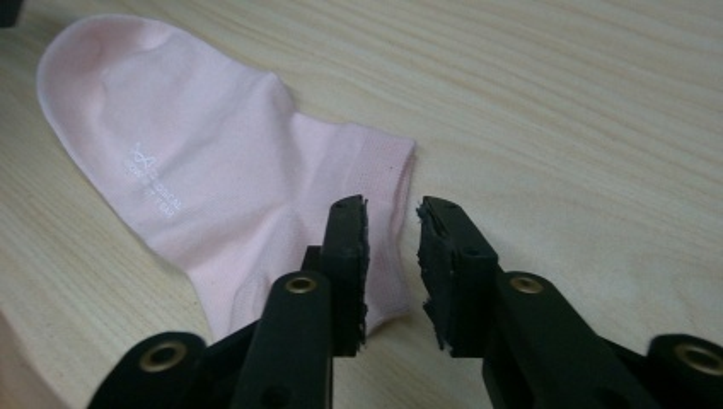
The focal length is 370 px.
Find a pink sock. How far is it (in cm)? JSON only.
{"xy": [219, 171], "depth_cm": 13.8}
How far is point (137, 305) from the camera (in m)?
0.13
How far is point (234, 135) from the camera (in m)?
0.14
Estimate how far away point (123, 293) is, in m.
0.13
